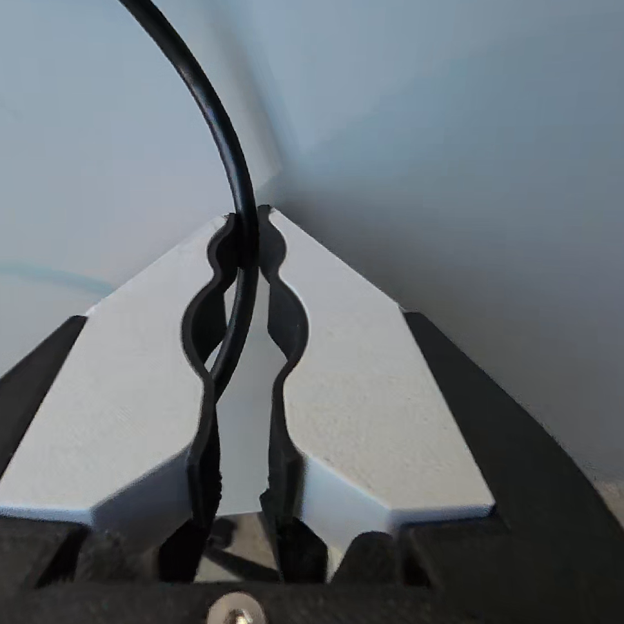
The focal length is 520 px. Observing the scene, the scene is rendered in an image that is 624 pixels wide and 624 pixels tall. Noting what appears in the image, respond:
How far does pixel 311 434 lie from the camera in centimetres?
7.6

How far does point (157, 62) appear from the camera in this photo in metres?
0.139

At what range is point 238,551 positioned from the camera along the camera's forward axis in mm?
321

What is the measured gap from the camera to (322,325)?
9.4 centimetres

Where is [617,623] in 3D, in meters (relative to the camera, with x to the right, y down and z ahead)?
(0.031, 0.031, 0.061)

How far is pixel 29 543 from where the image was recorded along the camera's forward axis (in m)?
0.060

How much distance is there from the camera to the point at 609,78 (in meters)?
0.114

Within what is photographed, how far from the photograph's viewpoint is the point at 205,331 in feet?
0.329

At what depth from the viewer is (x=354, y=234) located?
0.481 feet

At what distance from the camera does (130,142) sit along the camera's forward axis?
15.3 cm

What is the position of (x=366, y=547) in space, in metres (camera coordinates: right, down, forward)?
(0.006, 0.026, 0.063)
